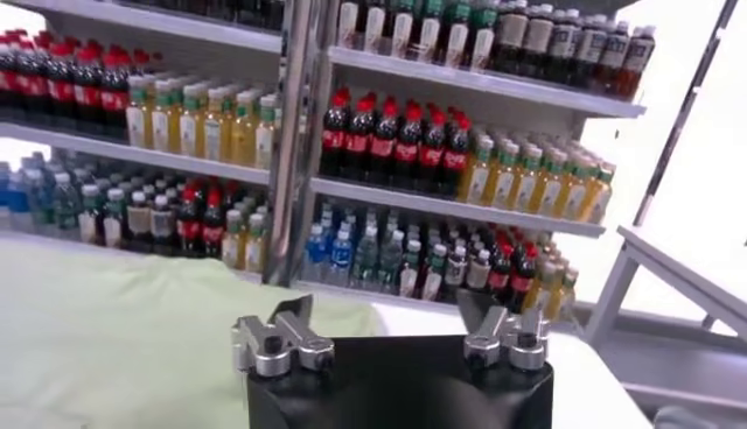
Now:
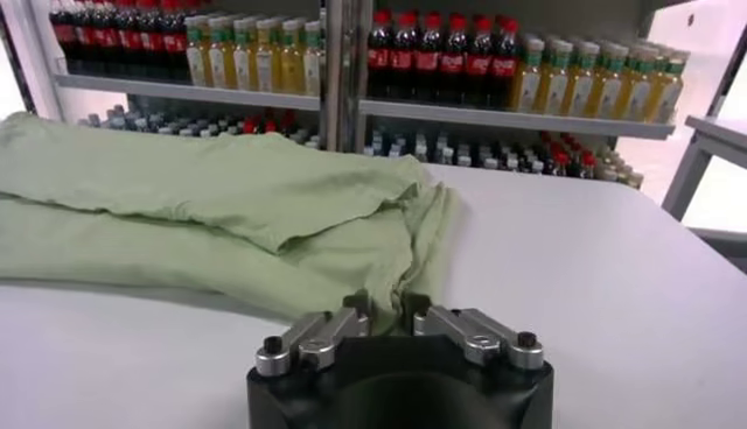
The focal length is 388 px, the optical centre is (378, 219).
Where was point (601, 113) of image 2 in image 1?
[543, 210]
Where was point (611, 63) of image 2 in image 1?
[551, 166]
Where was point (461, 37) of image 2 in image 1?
[416, 127]
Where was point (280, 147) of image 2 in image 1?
[220, 281]
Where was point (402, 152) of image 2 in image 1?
[352, 232]
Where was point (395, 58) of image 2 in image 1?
[350, 141]
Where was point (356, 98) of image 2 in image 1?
[307, 175]
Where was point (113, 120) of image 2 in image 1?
[28, 172]
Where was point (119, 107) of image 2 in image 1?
[38, 155]
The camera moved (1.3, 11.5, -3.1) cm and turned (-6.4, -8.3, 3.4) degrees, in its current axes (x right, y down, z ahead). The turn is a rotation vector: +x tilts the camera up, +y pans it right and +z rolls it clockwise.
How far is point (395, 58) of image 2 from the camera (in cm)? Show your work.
Same point in image 1: (350, 141)
Lens distortion: small
Without the rotation = (350, 141) rotated by (6.4, 8.3, -3.4) degrees = (400, 95)
Parallax in y = 95 − 58 = 37 px
Pixels from centre = 95 − 219 = -124 px
Depth = (focal length × move down − pixels from centre × move ahead) / parallax = (388 × 11.5 − (-124) × (-3.1)) / 37 = (4462 − 384.4) / 37 = 4077.6 / 37 = 110.2 cm
